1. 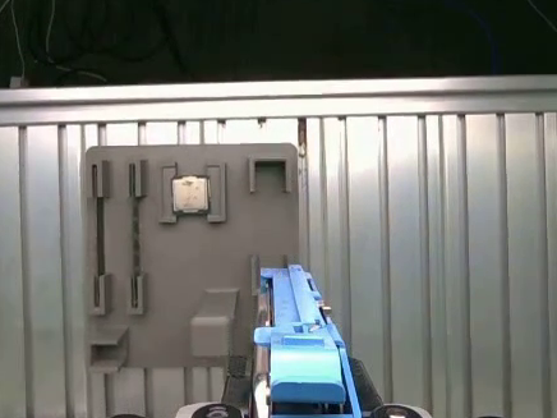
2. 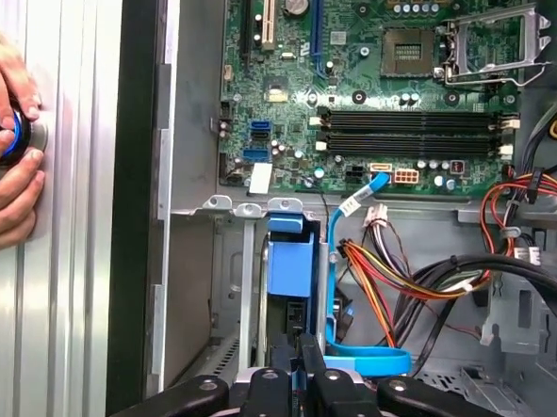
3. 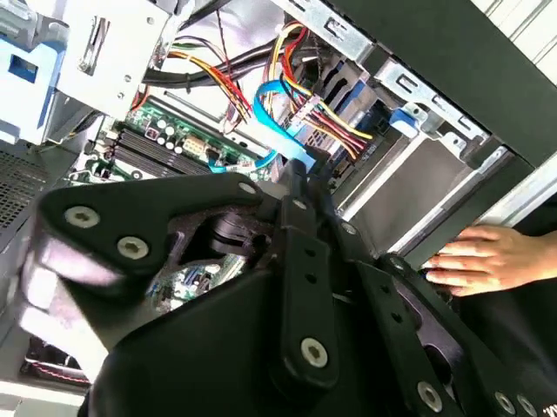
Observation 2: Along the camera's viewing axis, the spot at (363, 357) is 16.6 centimetres out.
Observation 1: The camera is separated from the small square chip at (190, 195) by 48.1 centimetres.
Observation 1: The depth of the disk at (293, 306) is 17.6 centimetres.
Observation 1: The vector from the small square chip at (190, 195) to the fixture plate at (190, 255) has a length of 5.8 centimetres.
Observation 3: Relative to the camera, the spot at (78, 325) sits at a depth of 6.7 centimetres.
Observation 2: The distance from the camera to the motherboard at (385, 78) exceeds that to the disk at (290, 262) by 12.8 centimetres.
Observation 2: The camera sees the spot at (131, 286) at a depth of 17.5 centimetres.
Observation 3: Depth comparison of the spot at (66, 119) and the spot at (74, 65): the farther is the spot at (66, 119).
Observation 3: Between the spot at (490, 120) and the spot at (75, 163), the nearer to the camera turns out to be the spot at (490, 120).
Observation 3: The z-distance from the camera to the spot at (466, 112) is 18.3 centimetres.
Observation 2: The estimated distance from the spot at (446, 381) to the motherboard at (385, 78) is 25.2 centimetres.
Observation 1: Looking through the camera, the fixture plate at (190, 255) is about 49.4 centimetres away.
